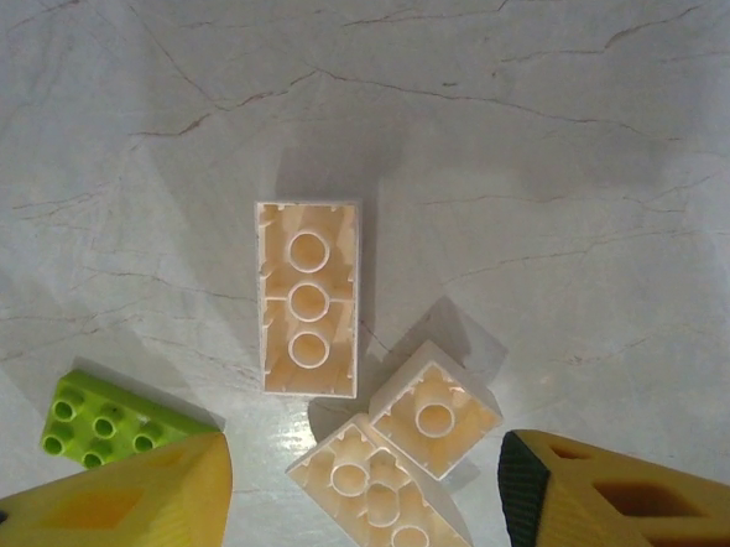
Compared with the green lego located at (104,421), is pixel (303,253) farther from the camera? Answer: no
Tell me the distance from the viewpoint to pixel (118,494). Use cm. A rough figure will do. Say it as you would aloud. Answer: seven centimetres
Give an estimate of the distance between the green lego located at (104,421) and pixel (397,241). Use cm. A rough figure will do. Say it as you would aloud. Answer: thirteen centimetres
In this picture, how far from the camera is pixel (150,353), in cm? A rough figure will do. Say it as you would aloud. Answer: eighteen centimetres
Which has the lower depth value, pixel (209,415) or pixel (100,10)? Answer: pixel (100,10)
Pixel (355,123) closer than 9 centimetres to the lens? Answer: no
